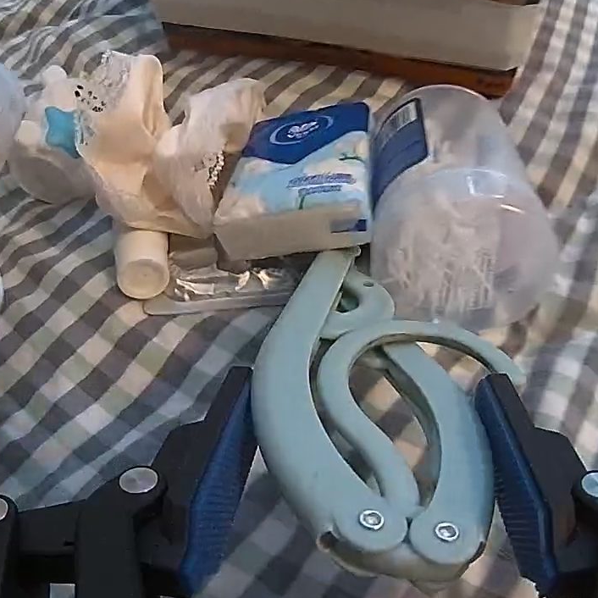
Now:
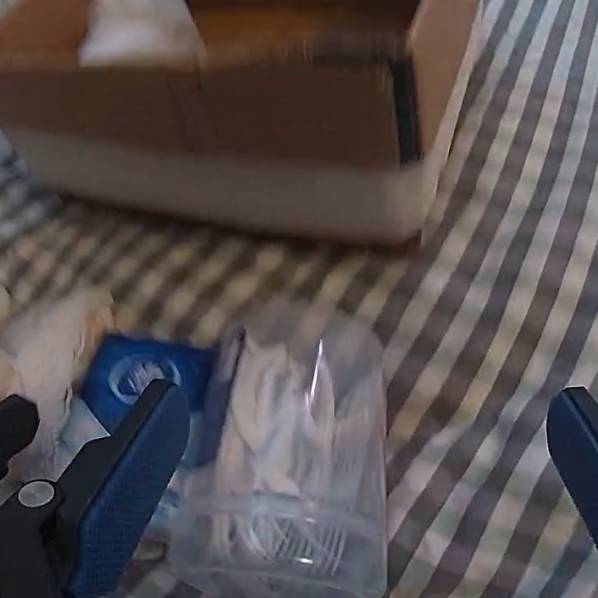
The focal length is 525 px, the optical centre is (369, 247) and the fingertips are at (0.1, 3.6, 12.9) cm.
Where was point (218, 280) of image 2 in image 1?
[348, 99]
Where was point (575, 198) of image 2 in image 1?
out of view
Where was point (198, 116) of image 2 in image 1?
out of view
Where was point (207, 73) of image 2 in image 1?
out of view
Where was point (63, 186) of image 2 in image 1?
[191, 25]
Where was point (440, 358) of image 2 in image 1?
[539, 159]
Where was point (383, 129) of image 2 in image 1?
out of view
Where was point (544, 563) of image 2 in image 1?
out of view
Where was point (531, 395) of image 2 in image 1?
out of view
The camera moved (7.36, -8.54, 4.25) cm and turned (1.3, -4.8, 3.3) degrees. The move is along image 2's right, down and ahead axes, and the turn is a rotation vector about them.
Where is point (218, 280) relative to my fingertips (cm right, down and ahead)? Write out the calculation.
Same point in image 1: (348, 99)
Lens distortion: small
With the camera's turn undone = (348, 99) rotated by (-1.3, 4.8, -3.3) degrees = (384, 112)
Disparity in y = 112 - 280 = -168 px
Pixels from centre = 112 - 247 = -135 px
Depth = (focal length * move down - pixels from centre * move ahead) / disparity = (525 * (-8.54) - (-135) * 4.25) / (-168) = (-4483.5 - (-573.75)) / (-168) = -3909.75 / (-168) = 23.3 cm
Right of the camera: about -6.9 cm
Down from the camera: about 1.5 cm
Offset = (right, down, depth) - fingertips = (-6.9, 1.5, 23.3) - (0.1, 3.6, 12.9) = (-7.0, -2.1, 10.4) cm
Between the fingers? no
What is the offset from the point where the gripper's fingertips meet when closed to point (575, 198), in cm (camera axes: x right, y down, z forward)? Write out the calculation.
Same point in image 1: out of view, so can't triangulate
Depth: about 22.8 cm
Right of the camera: about 9.5 cm
Down from the camera: about -2.2 cm
Offset = (right, down, depth) - fingertips = (9.5, -2.2, 22.8) - (0.1, 3.6, 12.9) = (9.4, -5.8, 9.9) cm
Between the fingers? no
